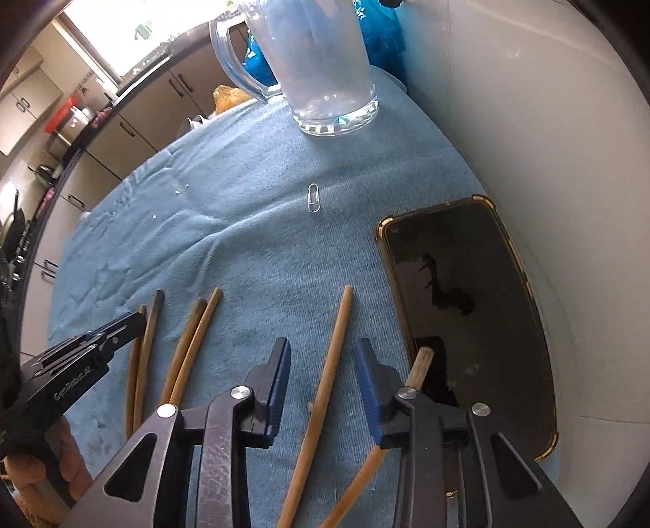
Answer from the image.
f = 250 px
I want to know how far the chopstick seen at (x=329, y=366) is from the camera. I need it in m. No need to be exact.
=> 0.13 m
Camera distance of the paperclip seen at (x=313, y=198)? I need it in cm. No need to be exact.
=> 17 cm
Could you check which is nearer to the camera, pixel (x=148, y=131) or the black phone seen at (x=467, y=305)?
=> the black phone seen at (x=467, y=305)
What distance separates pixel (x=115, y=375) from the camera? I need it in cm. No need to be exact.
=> 17 cm
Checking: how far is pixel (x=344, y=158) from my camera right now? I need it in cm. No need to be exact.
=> 17 cm
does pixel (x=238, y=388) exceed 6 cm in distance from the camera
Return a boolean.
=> true
